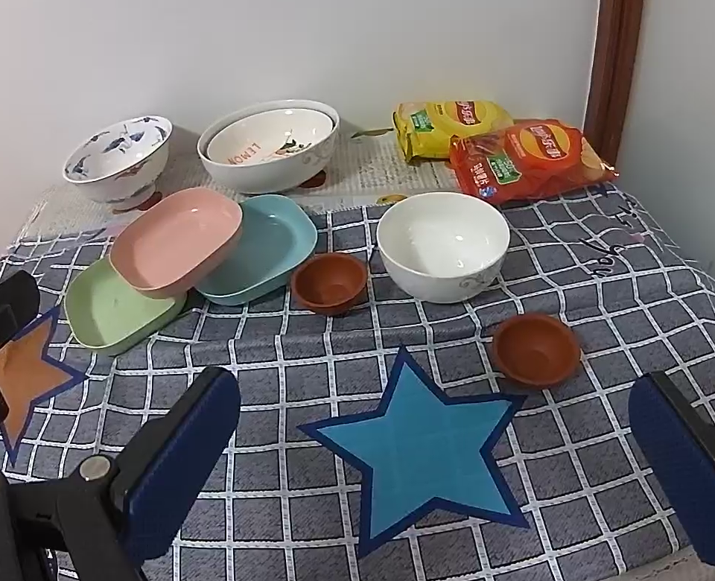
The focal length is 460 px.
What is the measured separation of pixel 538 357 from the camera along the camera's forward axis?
0.365 meters

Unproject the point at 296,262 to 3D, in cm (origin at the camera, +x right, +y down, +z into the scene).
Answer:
(-6.5, -2.8, 48.1)

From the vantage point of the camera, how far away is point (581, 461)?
0.975 feet

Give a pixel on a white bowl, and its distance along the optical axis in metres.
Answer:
(443, 243), 0.458 metres

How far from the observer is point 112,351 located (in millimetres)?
402

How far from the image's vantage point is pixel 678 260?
41.4cm

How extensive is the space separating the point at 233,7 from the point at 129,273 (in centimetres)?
40.2

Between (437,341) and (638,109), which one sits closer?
(437,341)

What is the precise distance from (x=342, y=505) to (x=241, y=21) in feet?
2.034

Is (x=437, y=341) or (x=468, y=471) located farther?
(x=437, y=341)

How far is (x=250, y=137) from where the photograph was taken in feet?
2.133

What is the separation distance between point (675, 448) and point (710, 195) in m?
0.590

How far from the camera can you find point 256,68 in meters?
0.624

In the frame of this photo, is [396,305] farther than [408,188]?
No

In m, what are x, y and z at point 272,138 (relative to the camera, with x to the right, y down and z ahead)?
(-0.132, -0.224, 0.657)

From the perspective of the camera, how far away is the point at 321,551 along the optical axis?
0.282 m

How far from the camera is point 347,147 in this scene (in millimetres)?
661

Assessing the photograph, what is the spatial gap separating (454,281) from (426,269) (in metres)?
0.076
